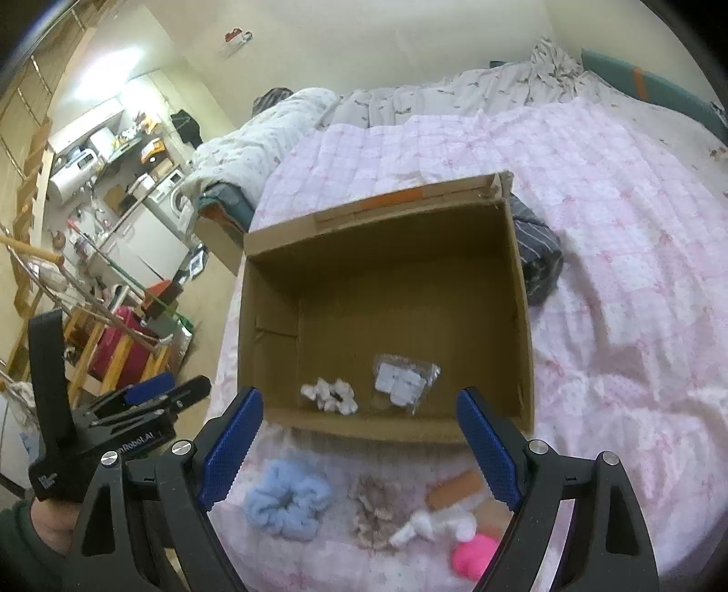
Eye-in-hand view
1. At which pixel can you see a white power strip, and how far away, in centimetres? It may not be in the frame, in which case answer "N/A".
N/A
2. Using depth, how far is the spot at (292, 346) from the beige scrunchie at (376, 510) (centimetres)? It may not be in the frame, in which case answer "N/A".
The spot at (292, 346) and the beige scrunchie at (376, 510) sit about 22.9 centimeters from each other.
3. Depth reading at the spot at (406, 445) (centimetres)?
The camera sees the spot at (406, 445) at a depth of 25.5 centimeters.
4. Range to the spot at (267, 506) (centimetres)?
The range from the camera to the spot at (267, 506) is 22.4 centimeters.
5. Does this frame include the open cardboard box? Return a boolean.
true
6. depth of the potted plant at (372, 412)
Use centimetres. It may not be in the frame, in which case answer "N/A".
N/A
